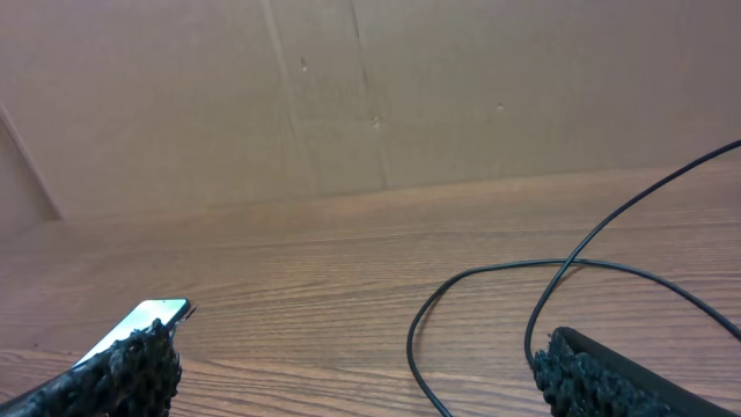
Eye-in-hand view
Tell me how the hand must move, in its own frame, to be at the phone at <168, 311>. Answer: 238 mm left, 226 mm down and 278 mm forward
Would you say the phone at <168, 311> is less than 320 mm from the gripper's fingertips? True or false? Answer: false
